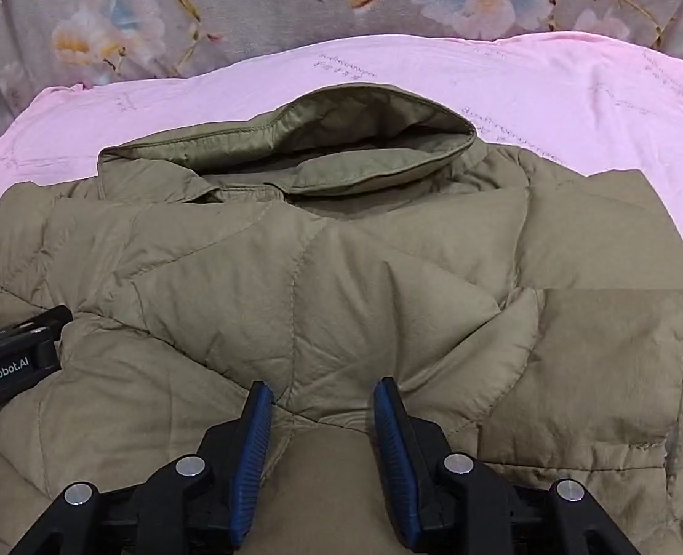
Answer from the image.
Do you have the collar in sight?
Yep
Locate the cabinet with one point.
Not in this picture
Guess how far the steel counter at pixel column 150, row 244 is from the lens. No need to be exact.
Not in frame
